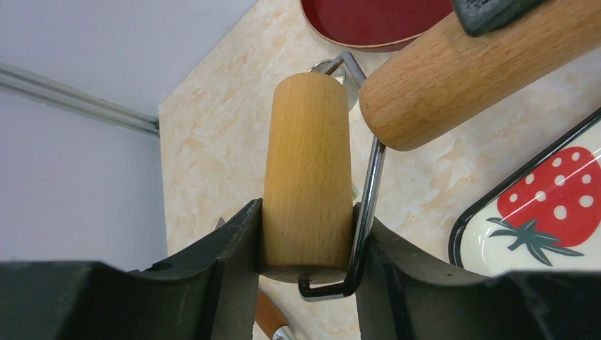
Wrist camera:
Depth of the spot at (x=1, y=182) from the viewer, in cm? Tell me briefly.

About 43.7 cm.

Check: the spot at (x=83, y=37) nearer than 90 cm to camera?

yep

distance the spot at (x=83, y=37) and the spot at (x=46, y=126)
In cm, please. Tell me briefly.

Around 16.8 cm, point to point.

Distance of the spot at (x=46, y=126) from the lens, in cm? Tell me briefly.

About 52.2 cm.

